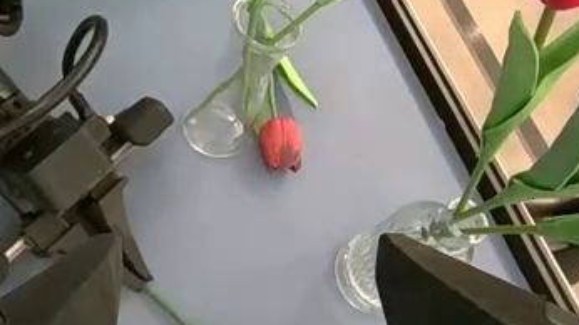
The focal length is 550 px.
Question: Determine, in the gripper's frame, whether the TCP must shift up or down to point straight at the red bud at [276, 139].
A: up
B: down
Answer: B

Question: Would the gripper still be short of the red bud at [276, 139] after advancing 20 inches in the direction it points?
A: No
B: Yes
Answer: A

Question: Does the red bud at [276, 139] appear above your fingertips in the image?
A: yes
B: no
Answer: A

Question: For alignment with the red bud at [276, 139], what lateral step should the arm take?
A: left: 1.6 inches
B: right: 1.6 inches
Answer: B

